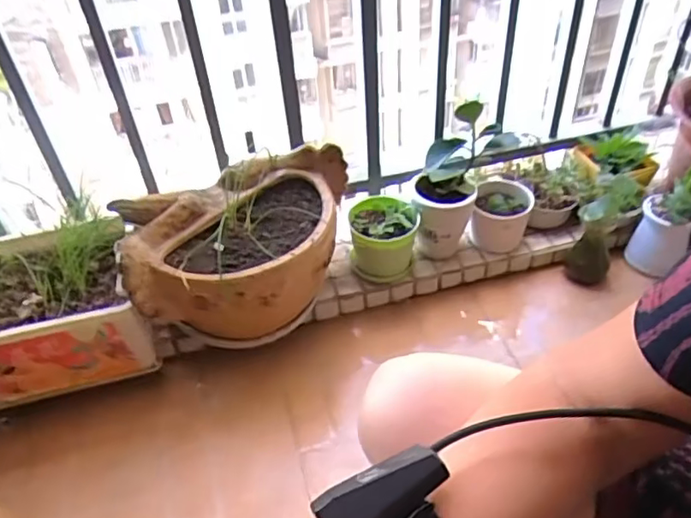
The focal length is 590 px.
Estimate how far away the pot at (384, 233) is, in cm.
108.9
